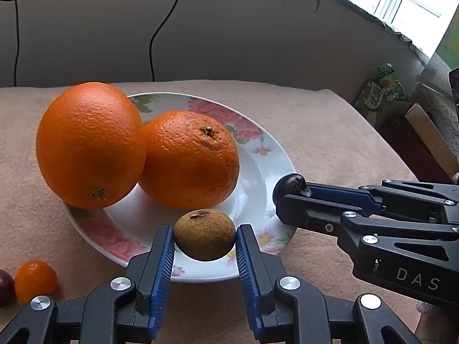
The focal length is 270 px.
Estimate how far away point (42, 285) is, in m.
0.119
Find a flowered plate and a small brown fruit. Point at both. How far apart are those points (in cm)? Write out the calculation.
Flowered plate: at (267, 161), depth ≈ 23.0 cm
Small brown fruit: at (205, 234), depth ≈ 11.2 cm
Gap across the image ≈ 6.3 cm
Depth gap = 23.0 − 11.2 = 11.8 cm
Total distance = √(gap across the image² + depth gap²) = √(6.3² + 11.8²) = 13.4 cm
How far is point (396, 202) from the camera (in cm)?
14.2
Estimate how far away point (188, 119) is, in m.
0.178
